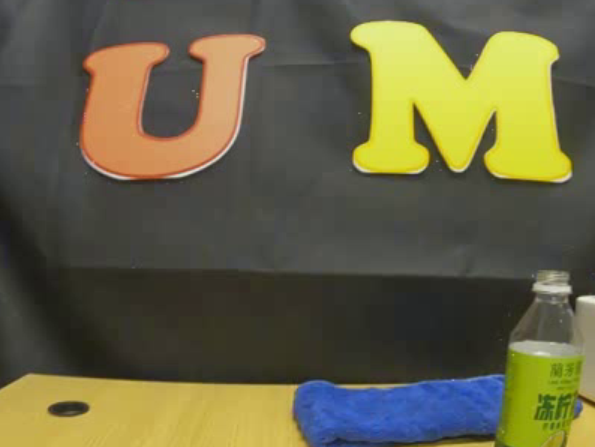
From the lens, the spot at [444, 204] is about 67 cm away.
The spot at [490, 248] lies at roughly 65 cm from the camera.
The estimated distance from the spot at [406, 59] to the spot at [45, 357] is 78 cm.
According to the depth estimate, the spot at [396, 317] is 64 cm from the camera.
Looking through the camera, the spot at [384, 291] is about 65 cm away.
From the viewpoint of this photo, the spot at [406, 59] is 71 cm away.
